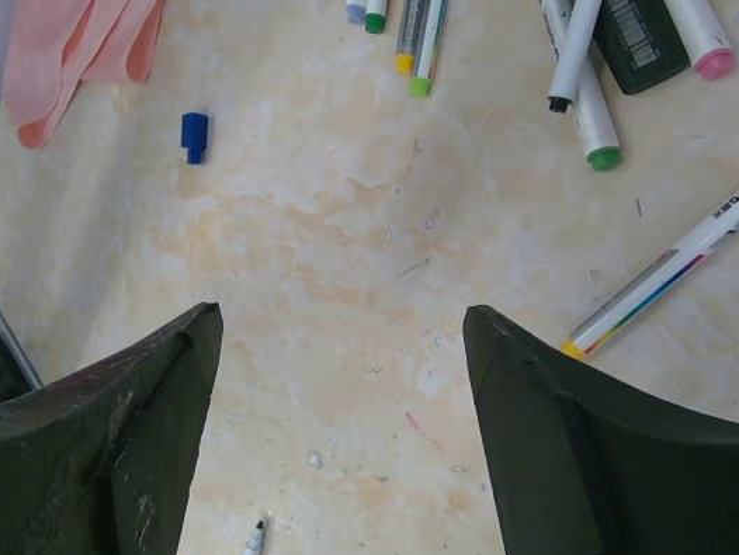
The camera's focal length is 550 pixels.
fingertip approach offset of the yellow cap @ 403,61 (cm): 16.3
fingertip approach offset of the blue cap @ 194,131 (cm): 20.7
left or right from the jaws to the yellow cap @ 403,61: right
end effector lateral offset to the blue cap @ 194,131 (cm): 10.3 to the left
viewer distance to the slim white pen @ 253,548 (cm): 31.5
the slim white pen @ 253,548 sideways correction (cm): 5.7 to the left
